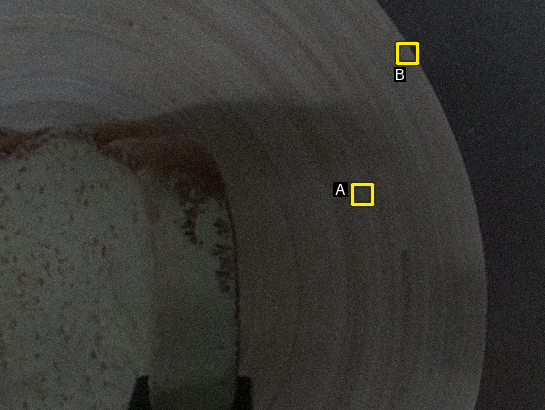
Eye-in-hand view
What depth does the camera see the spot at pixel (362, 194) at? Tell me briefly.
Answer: Maybe 20.3 cm.
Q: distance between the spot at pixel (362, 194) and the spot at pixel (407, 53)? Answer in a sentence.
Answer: It comes to 4.7 cm.
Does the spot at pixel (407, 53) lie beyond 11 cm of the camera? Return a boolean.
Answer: true
